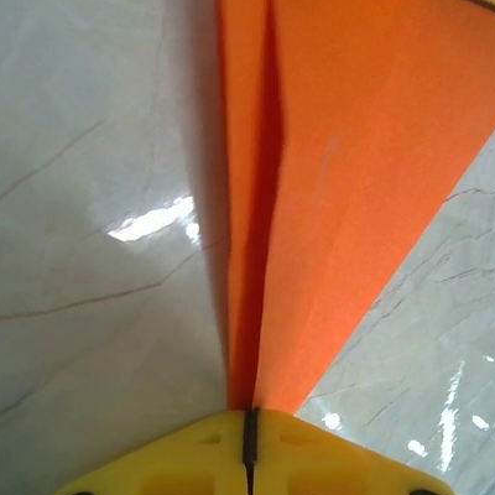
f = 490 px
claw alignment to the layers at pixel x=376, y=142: 2.2 cm right / 5.3 cm up
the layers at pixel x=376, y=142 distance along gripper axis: 1.7 cm
